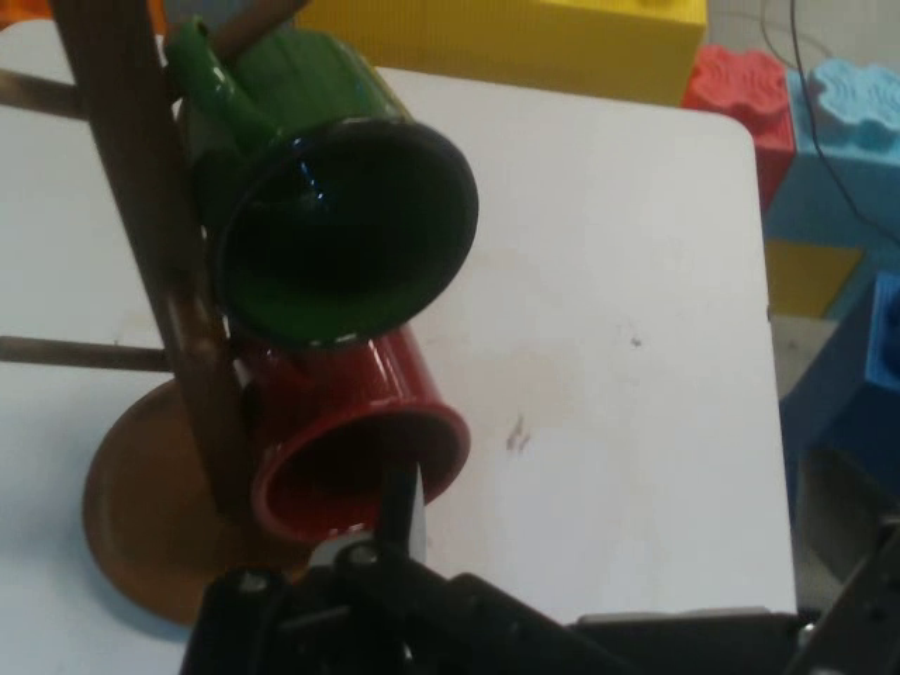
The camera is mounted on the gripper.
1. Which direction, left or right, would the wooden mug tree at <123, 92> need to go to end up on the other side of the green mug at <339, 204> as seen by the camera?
Right
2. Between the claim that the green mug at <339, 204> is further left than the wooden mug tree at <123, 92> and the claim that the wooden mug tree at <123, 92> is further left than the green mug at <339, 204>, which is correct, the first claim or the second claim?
The second claim
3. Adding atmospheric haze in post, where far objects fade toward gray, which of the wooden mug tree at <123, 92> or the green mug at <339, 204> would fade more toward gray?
The green mug
